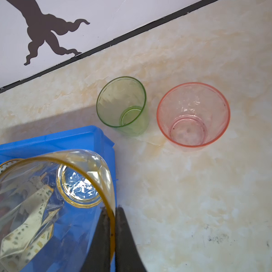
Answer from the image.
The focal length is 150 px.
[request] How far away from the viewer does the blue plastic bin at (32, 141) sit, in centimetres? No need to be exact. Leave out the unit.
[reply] 25
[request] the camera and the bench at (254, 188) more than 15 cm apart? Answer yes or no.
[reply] yes
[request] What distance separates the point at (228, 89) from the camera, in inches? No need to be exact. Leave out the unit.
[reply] 12
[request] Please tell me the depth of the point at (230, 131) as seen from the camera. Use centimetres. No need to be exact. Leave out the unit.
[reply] 28
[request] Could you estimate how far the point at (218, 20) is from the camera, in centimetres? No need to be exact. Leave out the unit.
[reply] 33
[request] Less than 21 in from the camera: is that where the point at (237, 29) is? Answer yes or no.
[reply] yes
